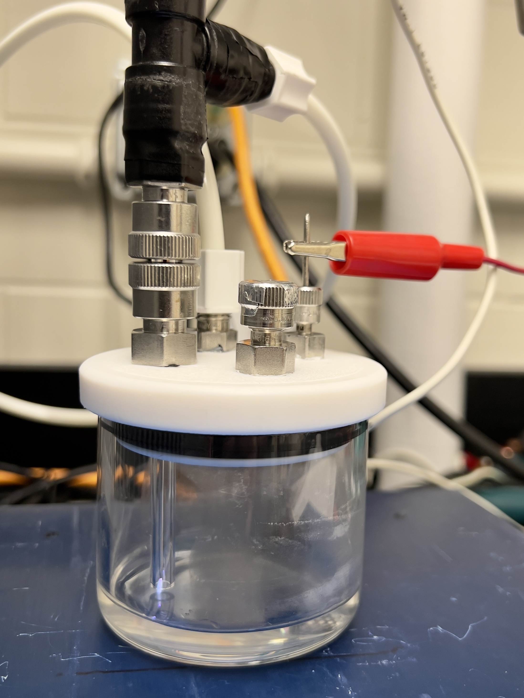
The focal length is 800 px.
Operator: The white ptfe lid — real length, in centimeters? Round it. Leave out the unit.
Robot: 6
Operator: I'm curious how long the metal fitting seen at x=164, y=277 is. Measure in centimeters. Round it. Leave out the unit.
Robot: 4
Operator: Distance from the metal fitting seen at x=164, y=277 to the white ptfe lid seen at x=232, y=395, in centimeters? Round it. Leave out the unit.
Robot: 4
